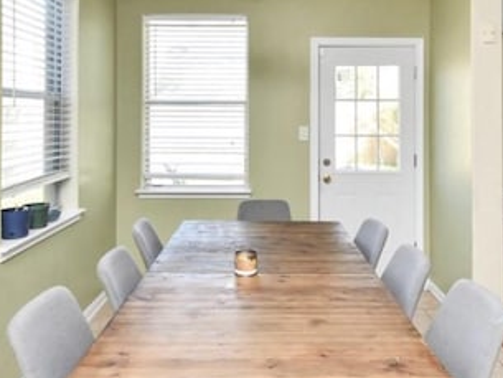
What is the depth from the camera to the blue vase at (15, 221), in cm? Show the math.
Edges: (15, 207), (15, 239)
Real span across the view ≈ 15.7 cm
Span in pixels = 239 - 207 = 32 px
Focal length ≈ 510 px
Depth = focal length · real span / span in pixels = 510 · 15.7 / 32 = 250.2 cm
